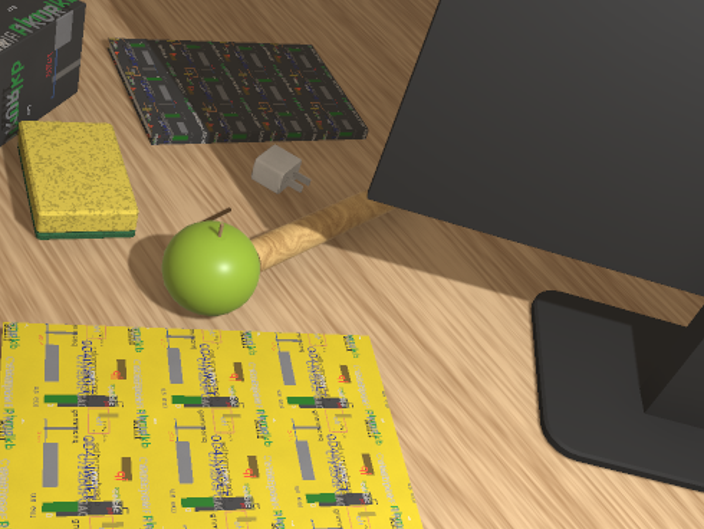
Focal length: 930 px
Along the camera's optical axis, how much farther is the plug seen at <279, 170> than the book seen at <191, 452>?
about 20.9 cm

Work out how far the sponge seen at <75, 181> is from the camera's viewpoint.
about 66.5 cm

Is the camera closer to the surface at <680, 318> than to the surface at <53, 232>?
no

